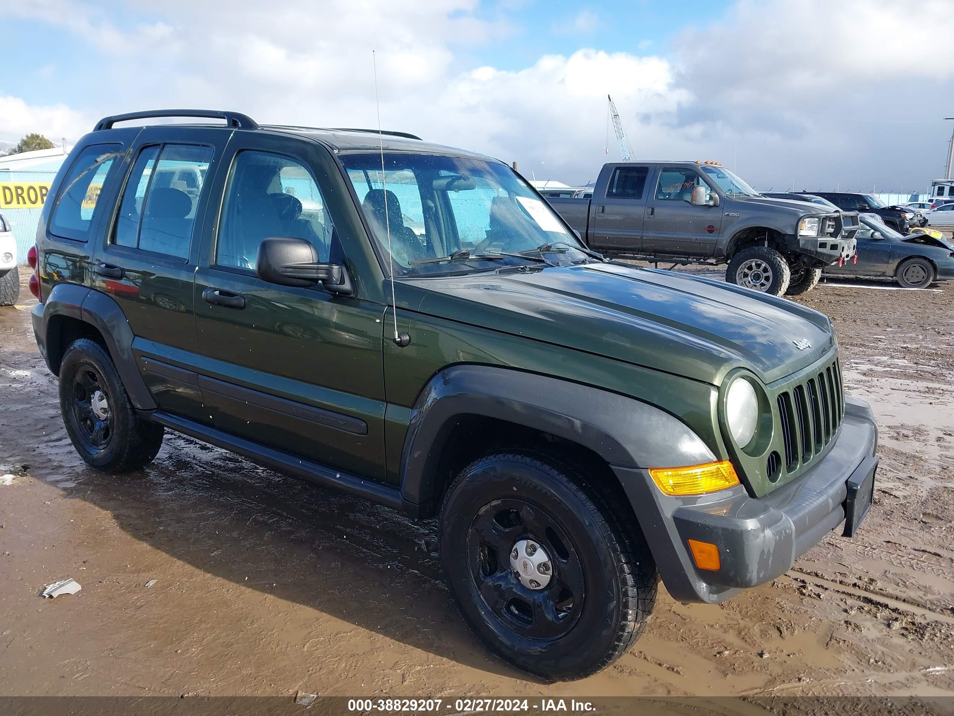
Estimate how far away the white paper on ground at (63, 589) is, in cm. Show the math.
Endpoints: (40, 594), (81, 586)
Actual size ≈ 18.7 cm
Size in the image = √((81 - 40)² + (594 - 586)²) = 42 px
Focal length ≈ 770 px
Distance = focal length × actual size / size in the image = 770 × 18.7 / 42 = 342.8 cm
